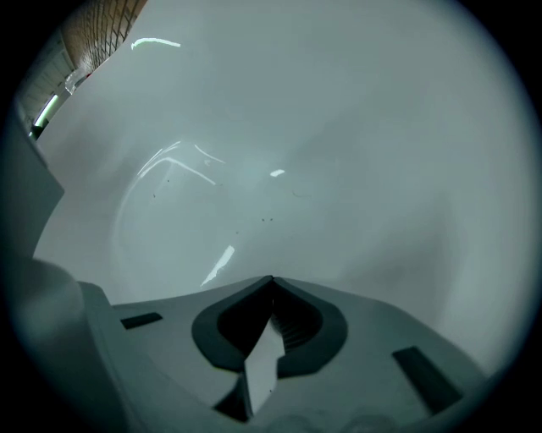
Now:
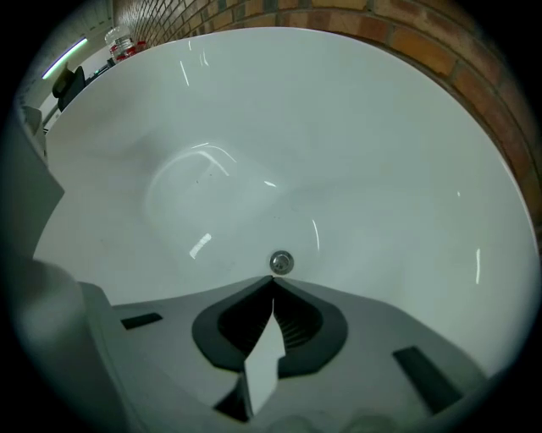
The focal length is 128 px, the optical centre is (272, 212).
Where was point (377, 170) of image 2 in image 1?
out of view
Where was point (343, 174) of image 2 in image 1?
out of view
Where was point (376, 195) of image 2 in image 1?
out of view
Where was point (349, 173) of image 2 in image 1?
out of view
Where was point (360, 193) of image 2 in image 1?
out of view
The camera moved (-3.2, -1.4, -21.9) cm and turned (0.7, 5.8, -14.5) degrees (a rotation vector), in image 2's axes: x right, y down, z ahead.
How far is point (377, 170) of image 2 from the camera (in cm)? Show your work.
Match in image 1: out of view, so can't triangulate
Depth ≈ 18.4 cm
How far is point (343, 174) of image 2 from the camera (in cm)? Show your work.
Match in image 1: out of view, so can't triangulate
Depth ≈ 24.1 cm
